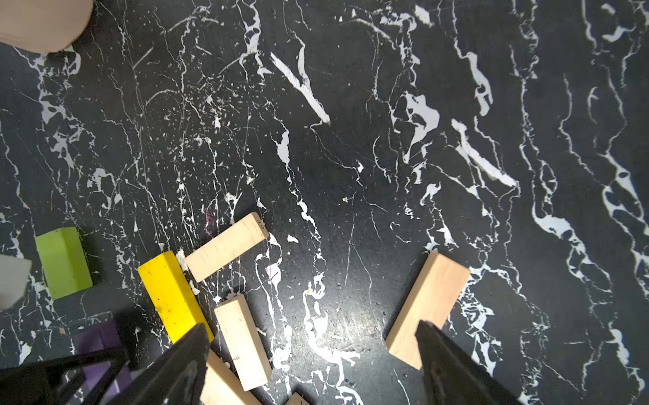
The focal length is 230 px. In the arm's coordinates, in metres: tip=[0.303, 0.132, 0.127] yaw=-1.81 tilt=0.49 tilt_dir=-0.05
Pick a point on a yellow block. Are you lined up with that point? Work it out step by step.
Yellow block: at (161, 273)
Going straight down, the gripper lands at: (328, 265)
Offset right in the image ≈ -0.155 m
Offset up in the image ≈ -0.008 m
Image right, in the arm's axes = (cos(yaw), sin(yaw)) = (cos(-1.81), sin(-1.81)) = (-0.237, -0.972)
Image up, in the arm's axes = (-sin(yaw), cos(yaw)) = (0.972, -0.237)
Move = offset right * image right + offset up * image up = -0.155 * (-0.237, -0.972) + (-0.008) * (0.972, -0.237) = (0.029, 0.153) m
Goal = tip + move = (0.303, 0.132) + (0.029, 0.153) = (0.332, 0.285) m
Length of the move = sqrt(0.029^2 + 0.153^2) = 0.156 m
Lined up (within 0.02 m)? 0.156 >= 0.02, so no
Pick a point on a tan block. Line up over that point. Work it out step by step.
Tan block: at (237, 326)
Going straight down, the gripper lands at: (328, 265)
Offset right in the image ≈ -0.081 m
Offset up in the image ≈ -0.051 m
Image right, in the arm's axes = (cos(yaw), sin(yaw)) = (cos(-1.81), sin(-1.81)) = (-0.237, -0.972)
Image up, in the arm's axes = (-sin(yaw), cos(yaw)) = (0.972, -0.237)
Move = offset right * image right + offset up * image up = -0.081 * (-0.237, -0.972) + (-0.051) * (0.972, -0.237) = (-0.030, 0.091) m
Goal = tip + move = (0.303, 0.132) + (-0.030, 0.091) = (0.273, 0.223) m
Length of the move = sqrt((-0.030)^2 + 0.091^2) = 0.096 m
Lined up to begin with (within 0.02 m)? 0.096 >= 0.02, so no
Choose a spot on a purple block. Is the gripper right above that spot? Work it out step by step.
Purple block: at (95, 338)
Going straight down, the gripper lands at: (328, 265)
Offset right in the image ≈ -0.202 m
Offset up in the image ≈ -0.058 m
Image right, in the arm's axes = (cos(yaw), sin(yaw)) = (cos(-1.81), sin(-1.81)) = (-0.237, -0.972)
Image up, in the arm's axes = (-sin(yaw), cos(yaw)) = (0.972, -0.237)
Move = offset right * image right + offset up * image up = -0.202 * (-0.237, -0.972) + (-0.058) * (0.972, -0.237) = (-0.009, 0.210) m
Goal = tip + move = (0.303, 0.132) + (-0.009, 0.210) = (0.294, 0.342) m
Length of the move = sqrt((-0.009)^2 + 0.210^2) = 0.210 m
Lined up (within 0.02 m)? 0.210 >= 0.02, so no
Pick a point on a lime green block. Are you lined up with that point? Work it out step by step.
Lime green block: at (64, 263)
Going straight down, the gripper lands at: (328, 265)
Offset right in the image ≈ -0.254 m
Offset up in the image ≈ -0.002 m
Image right, in the arm's axes = (cos(yaw), sin(yaw)) = (cos(-1.81), sin(-1.81)) = (-0.237, -0.972)
Image up, in the arm's axes = (-sin(yaw), cos(yaw)) = (0.972, -0.237)
Move = offset right * image right + offset up * image up = -0.254 * (-0.237, -0.972) + (-0.002) * (0.972, -0.237) = (0.058, 0.247) m
Goal = tip + move = (0.303, 0.132) + (0.058, 0.247) = (0.361, 0.379) m
Length of the move = sqrt(0.058^2 + 0.247^2) = 0.254 m
Lined up (within 0.02 m)? 0.254 >= 0.02, so no
